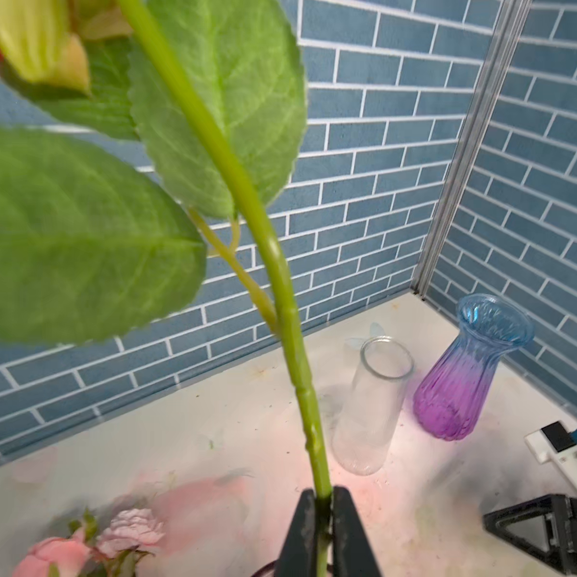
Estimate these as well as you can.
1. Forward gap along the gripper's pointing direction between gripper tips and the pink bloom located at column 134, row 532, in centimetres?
15.3 centimetres
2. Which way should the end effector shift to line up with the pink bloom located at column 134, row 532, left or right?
left
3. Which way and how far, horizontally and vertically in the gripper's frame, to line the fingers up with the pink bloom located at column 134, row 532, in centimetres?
21.0 centimetres to the left, then 28.0 centimetres down
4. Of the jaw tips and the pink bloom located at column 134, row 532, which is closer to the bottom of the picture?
the pink bloom located at column 134, row 532
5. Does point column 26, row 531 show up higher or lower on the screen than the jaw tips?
lower
